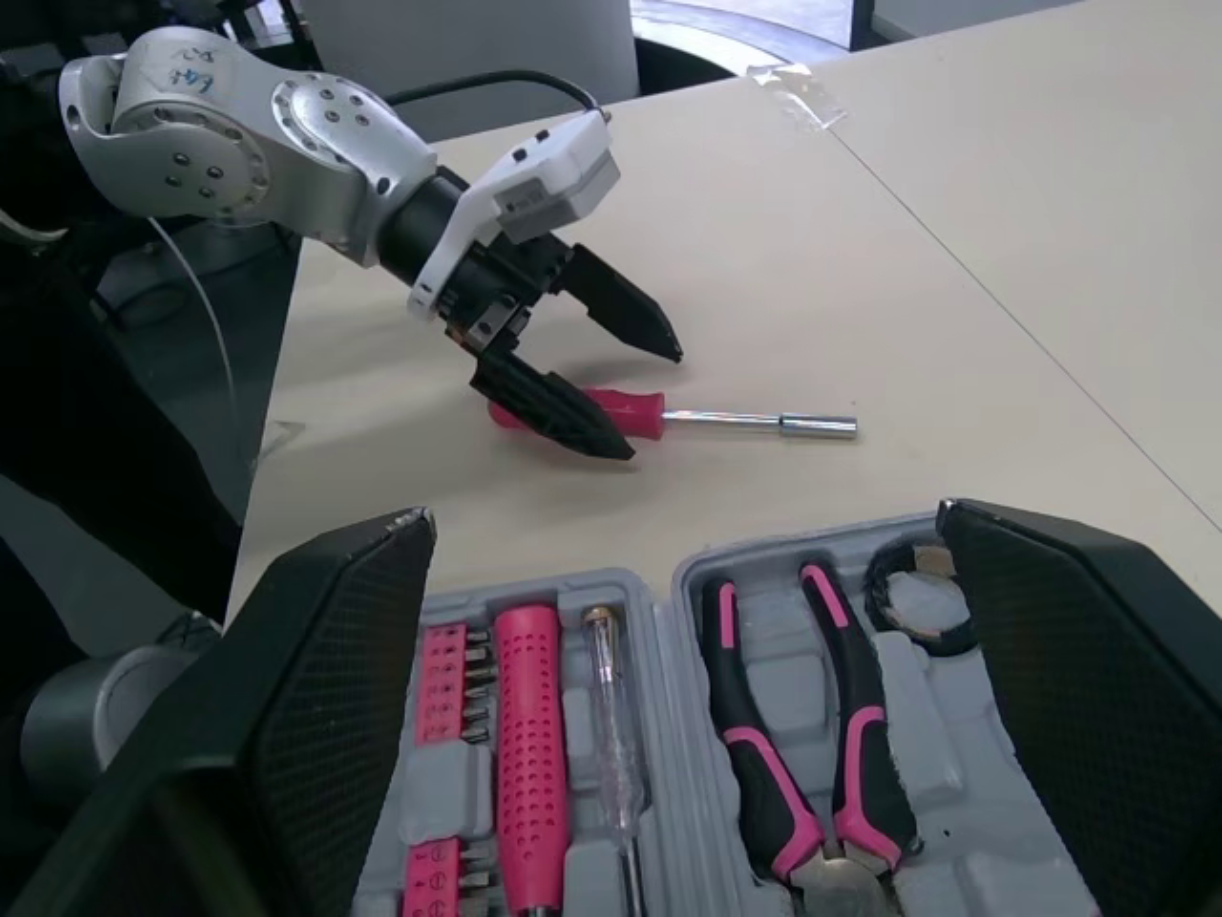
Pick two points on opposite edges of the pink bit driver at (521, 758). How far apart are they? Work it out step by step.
Real size ≈ 2.2 cm
Edges: (497, 759), (566, 757)
Apparent size = √((566 - 497)² + (759 - 757)²) = 69 px
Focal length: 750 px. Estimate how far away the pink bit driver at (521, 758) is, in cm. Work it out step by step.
Distance from the camera = focal length × real size / apparent size = 750 × 2.2 / 69 = 23.9 cm
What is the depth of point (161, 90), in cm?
26.6
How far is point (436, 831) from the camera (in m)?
0.23
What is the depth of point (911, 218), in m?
0.47
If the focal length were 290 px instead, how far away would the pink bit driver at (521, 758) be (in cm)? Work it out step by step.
Distance from the camera = focal length × real size / apparent size = 290 × 2.2 / 69 = 9.2 cm
